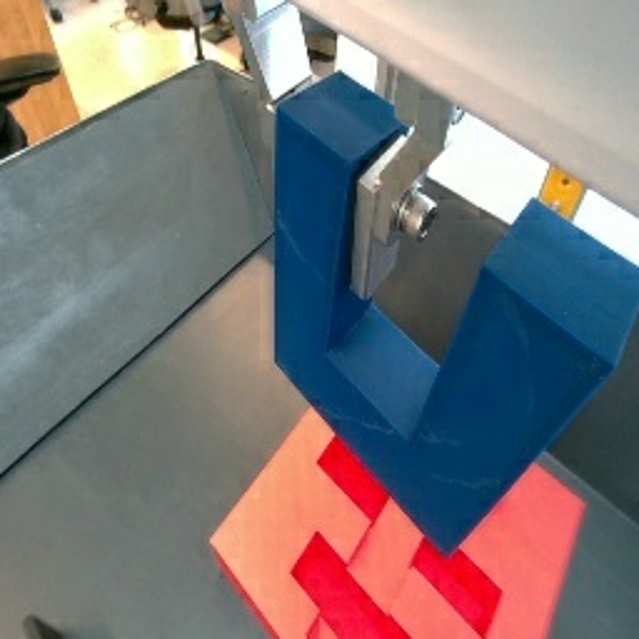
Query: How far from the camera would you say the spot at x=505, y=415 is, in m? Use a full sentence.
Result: The spot at x=505, y=415 is at a depth of 0.106 metres.
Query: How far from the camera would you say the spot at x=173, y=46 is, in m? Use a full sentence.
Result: The spot at x=173, y=46 is at a depth of 2.598 metres.
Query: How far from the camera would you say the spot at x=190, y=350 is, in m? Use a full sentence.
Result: The spot at x=190, y=350 is at a depth of 0.483 metres.
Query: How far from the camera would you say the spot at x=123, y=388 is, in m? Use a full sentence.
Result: The spot at x=123, y=388 is at a depth of 0.455 metres.
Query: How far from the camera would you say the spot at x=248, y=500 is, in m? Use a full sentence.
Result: The spot at x=248, y=500 is at a depth of 0.337 metres.
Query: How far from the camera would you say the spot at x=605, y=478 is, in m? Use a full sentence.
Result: The spot at x=605, y=478 is at a depth of 0.386 metres.
